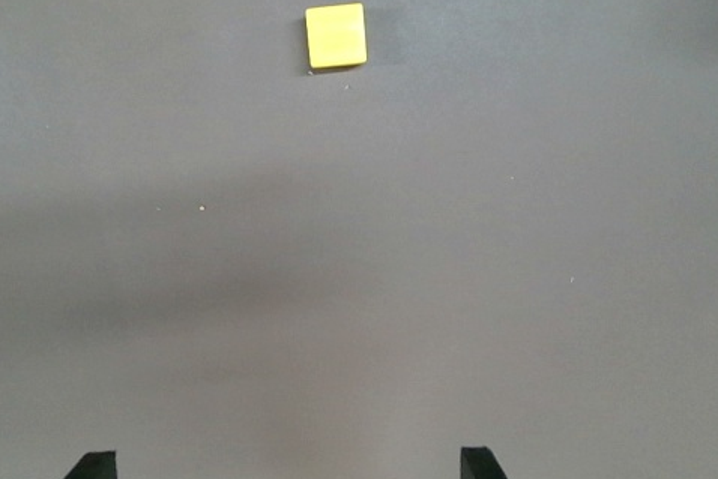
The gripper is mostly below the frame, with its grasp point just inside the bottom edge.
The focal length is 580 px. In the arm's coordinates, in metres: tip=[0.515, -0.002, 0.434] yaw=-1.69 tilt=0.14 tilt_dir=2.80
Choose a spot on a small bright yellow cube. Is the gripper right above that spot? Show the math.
Small bright yellow cube: pixel (335, 27)
Where the gripper would land: (326, 199)
Error right in the picture ≈ 0.011 m
Error up in the picture ≈ 0.159 m
Picture right, in the arm's axes = (cos(yaw), sin(yaw)) = (cos(-1.69), sin(-1.69)) = (-0.119, -0.993)
Picture up, in the arm's axes = (-sin(yaw), cos(yaw)) = (0.993, -0.119)
Move = error right × picture right + error up × picture up = 0.011 × (-0.119, -0.993) + 0.159 × (0.993, -0.119) = (0.157, -0.030) m
Target = tip + move = (0.515, -0.002) + (0.157, -0.030) = (0.672, -0.032) m
Distance to move = √(0.157² + (-0.030)²) = 0.160 m
Lined up (within 0.02 m)? 0.160 ≥ 0.02, so no
